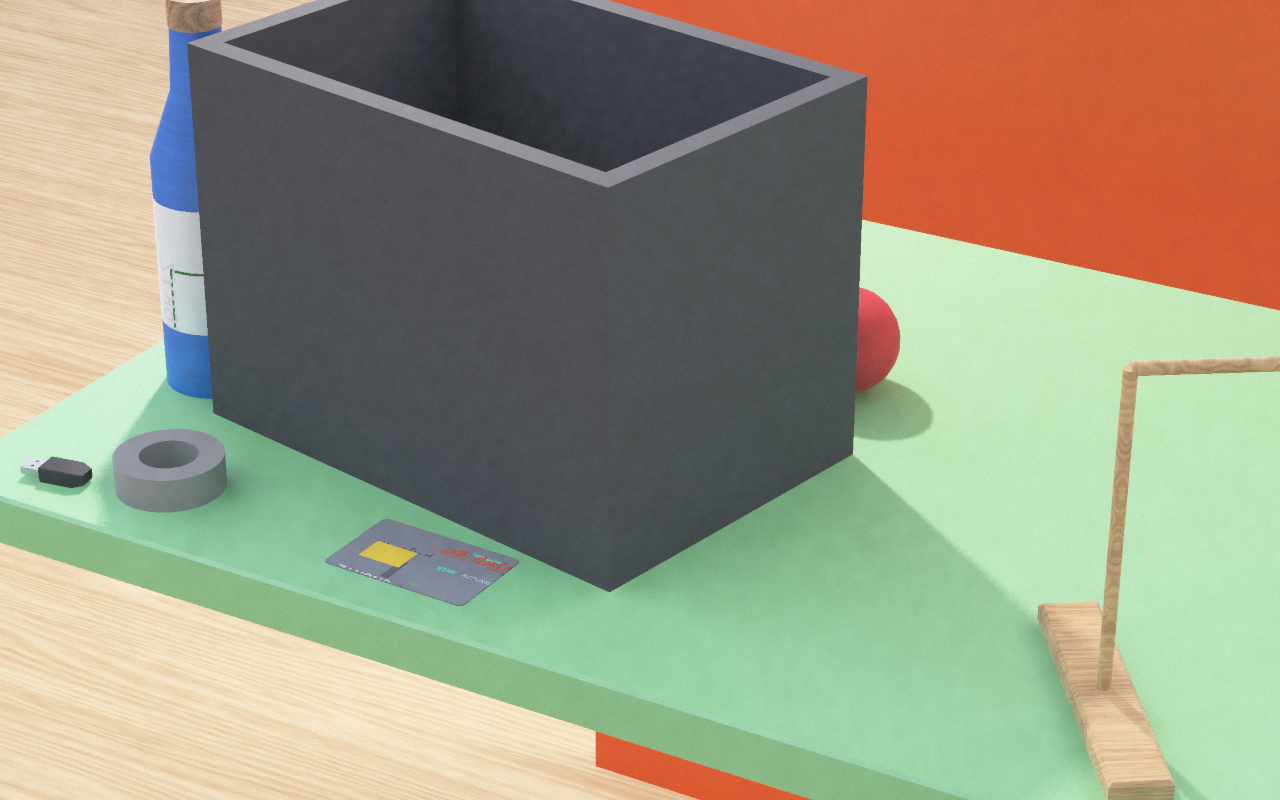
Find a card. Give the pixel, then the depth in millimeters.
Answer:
[422, 562], 1509 millimeters

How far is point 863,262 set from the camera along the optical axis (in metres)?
1.85

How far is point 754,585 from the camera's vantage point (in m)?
1.49

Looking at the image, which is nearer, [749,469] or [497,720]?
[749,469]

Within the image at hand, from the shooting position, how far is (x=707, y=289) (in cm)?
146.9

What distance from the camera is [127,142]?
366.4cm

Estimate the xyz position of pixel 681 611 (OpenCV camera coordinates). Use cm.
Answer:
(2.1, 10.5, 146.7)

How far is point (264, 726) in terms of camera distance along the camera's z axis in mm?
2481

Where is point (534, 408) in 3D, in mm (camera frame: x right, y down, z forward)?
(-53, 4, 1474)

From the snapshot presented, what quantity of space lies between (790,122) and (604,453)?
0.631 ft

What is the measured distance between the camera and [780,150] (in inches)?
58.29

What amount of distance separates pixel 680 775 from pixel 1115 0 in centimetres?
77.9

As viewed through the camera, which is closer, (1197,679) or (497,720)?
(1197,679)

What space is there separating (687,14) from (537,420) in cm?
68.7

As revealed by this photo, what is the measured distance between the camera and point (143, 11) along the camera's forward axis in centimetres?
410.3

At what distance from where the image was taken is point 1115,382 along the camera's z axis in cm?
169.8

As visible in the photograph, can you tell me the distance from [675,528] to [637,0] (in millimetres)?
697
